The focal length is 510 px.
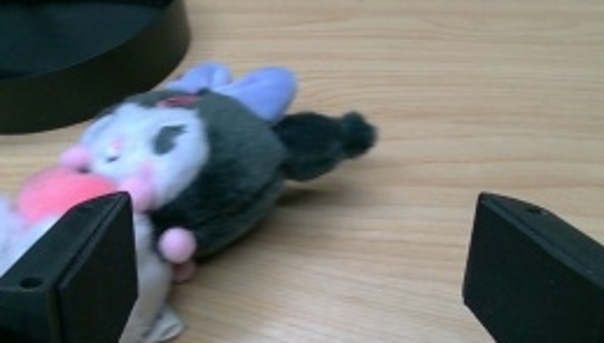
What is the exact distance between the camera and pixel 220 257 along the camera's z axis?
17.6cm

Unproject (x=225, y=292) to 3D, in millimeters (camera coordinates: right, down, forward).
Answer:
(-26, 40, 164)

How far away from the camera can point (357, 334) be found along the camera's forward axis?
15.0cm

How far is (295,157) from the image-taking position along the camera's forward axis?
0.551 ft

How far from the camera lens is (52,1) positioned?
358mm

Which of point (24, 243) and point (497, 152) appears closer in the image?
point (24, 243)

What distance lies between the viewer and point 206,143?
148mm

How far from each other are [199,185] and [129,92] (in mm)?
130

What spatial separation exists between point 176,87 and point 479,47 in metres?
0.164

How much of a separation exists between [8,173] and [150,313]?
0.404ft

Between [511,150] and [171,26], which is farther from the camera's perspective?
[171,26]

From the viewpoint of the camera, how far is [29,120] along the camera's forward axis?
23.6cm

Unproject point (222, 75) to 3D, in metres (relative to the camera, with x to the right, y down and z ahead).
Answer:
(-0.030, -0.036, 0.190)

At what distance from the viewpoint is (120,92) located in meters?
0.248

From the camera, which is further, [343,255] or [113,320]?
[343,255]

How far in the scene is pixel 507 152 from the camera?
0.680ft

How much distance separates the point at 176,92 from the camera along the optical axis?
0.173m

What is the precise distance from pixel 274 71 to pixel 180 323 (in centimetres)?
9.1

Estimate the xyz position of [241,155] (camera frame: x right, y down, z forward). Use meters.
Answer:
(-0.018, -0.005, 0.152)

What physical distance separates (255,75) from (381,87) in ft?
0.289

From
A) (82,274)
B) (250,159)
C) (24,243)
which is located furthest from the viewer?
(250,159)

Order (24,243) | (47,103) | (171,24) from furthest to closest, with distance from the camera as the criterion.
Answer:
(171,24), (47,103), (24,243)
